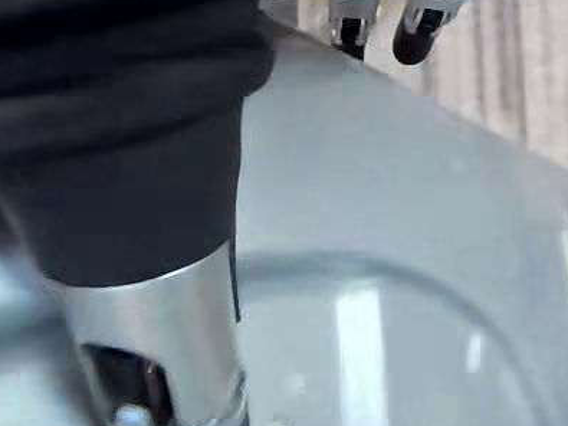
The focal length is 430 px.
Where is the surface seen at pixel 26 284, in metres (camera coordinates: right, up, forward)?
(-0.045, -0.012, 0.078)

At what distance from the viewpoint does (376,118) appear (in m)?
0.143

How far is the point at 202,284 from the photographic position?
70 millimetres

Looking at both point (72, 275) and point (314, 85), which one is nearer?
point (72, 275)

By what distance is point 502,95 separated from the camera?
1.384 ft

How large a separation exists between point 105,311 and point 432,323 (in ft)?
0.413

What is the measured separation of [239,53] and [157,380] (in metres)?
0.052

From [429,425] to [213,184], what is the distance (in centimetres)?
13.7

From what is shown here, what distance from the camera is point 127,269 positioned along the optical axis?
62 millimetres

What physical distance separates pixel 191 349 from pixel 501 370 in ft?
0.559

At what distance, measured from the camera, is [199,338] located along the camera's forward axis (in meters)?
0.072

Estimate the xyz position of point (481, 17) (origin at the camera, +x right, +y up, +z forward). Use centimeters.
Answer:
(20.1, 19.9, 42.9)

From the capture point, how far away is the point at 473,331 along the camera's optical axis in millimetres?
179

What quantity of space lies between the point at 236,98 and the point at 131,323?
37mm

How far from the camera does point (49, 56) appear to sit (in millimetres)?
48

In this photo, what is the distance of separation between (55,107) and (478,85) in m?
0.463

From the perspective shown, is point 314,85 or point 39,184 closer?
point 39,184

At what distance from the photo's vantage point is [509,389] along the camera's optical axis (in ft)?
0.651

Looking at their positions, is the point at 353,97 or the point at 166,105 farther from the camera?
the point at 353,97

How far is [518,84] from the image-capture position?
412mm

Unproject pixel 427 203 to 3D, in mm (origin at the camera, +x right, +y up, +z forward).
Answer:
(54, 4, 163)
